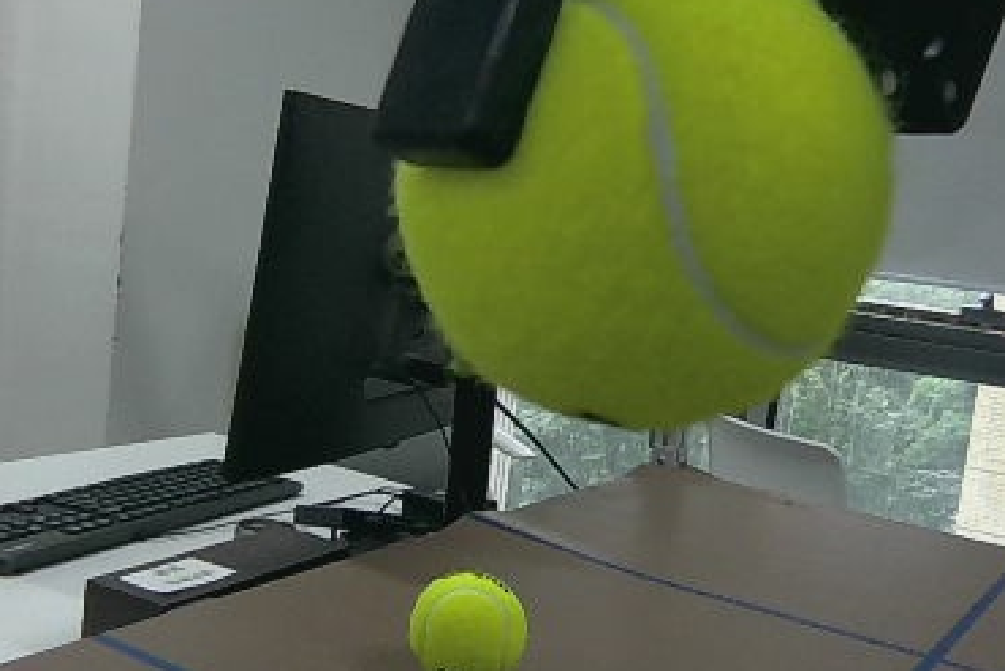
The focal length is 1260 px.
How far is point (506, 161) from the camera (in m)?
0.166
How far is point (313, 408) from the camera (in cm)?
108.7
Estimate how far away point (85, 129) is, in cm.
224.1
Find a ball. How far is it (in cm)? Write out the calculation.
Pixel: (672, 240)
Endpoints: (501, 384), (824, 13)
Size in pixels = √((824 − 501)² + (384 − 13)²) = 492 px
Real size ≈ 6.8 cm
Distance from the camera = focal length × real size ÷ size in pixels = 1260 × 6.8 ÷ 492 = 17.4 cm
